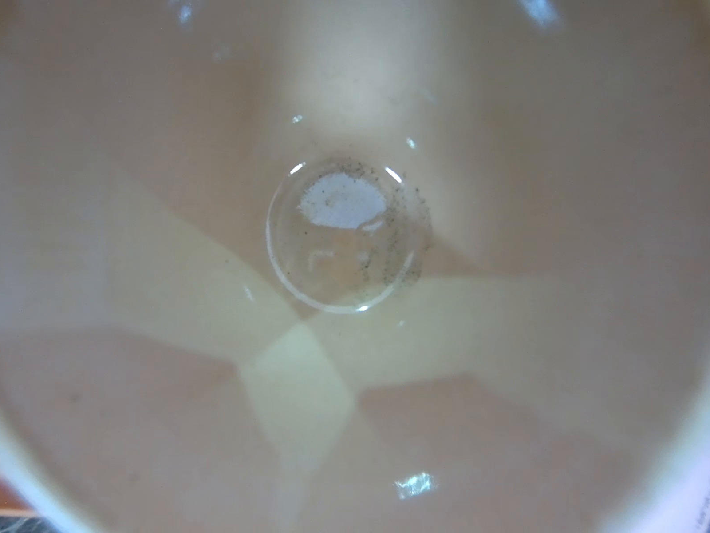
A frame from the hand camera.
Q1. Give an estimate of the distance between pixel <324, 412> and pixel <344, 492>. Measure in metres.
A1. Approx. 0.021 metres.

Q2. Find the real distance, not the image one, between pixel <332, 431> and pixel <354, 447>. Measure in metres.
A2. Approx. 0.010 metres.

Q3. When you look at this picture and think about how far things are from the camera, which would you say is nearer, pixel <332, 431> or pixel <286, 499>?
A3. Pixel <286, 499>.

